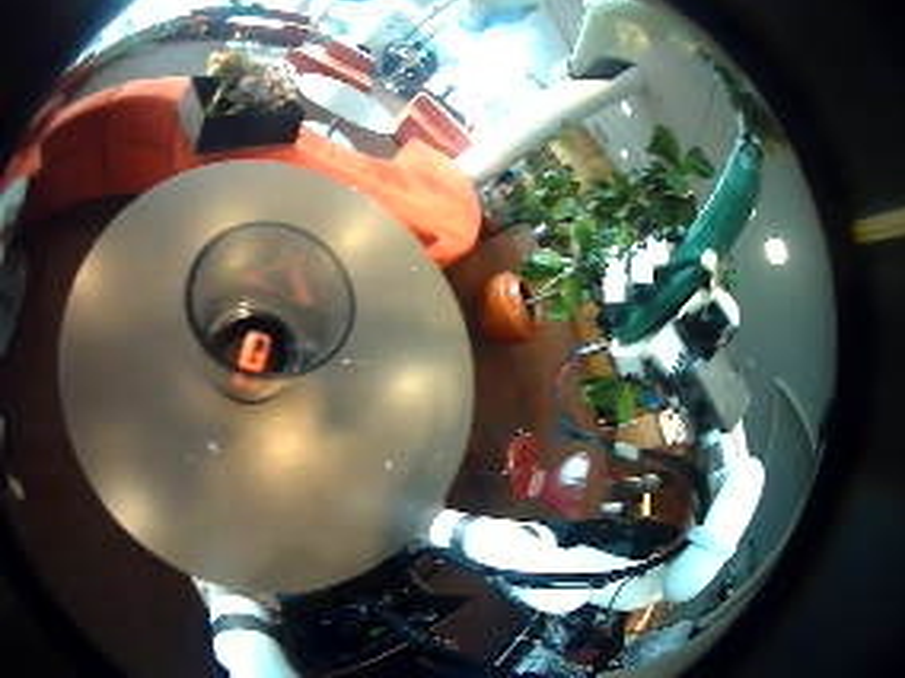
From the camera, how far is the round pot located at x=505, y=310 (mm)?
1835 millimetres.
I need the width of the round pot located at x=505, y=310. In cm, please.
39.9 centimetres.
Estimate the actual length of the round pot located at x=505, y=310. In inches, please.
22.6 inches.
